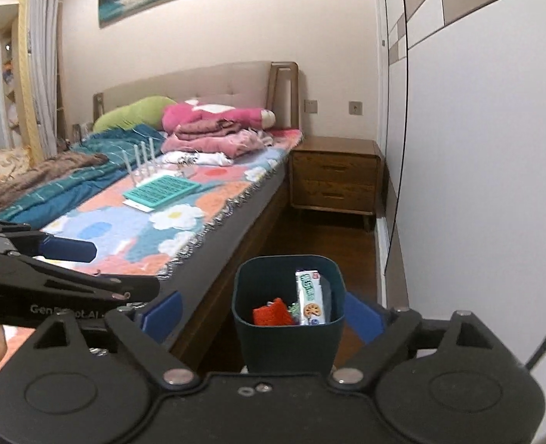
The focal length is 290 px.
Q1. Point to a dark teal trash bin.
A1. x=290, y=334

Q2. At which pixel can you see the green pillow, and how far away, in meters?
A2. x=136, y=112, 1.66 metres

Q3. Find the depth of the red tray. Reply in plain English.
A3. There isn't a red tray in this view.

